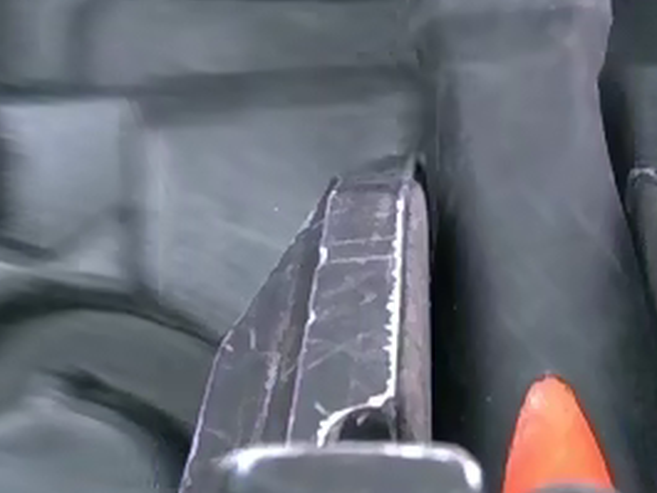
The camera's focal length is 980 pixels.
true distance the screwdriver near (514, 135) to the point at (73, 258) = 5 cm.
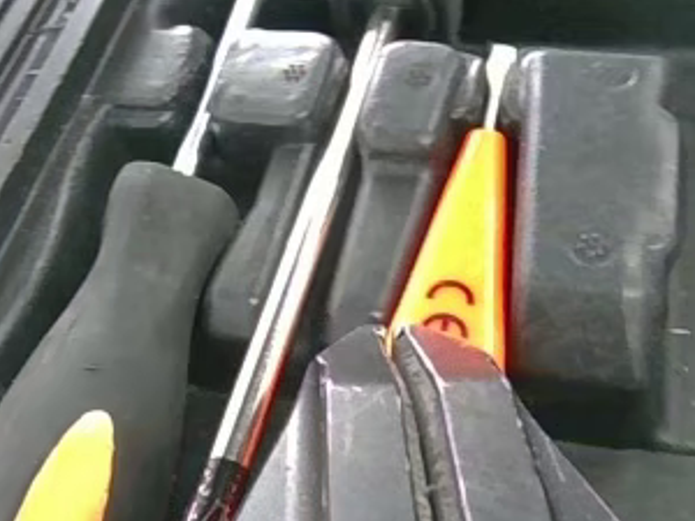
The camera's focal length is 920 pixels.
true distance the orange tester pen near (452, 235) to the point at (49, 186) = 6 cm.
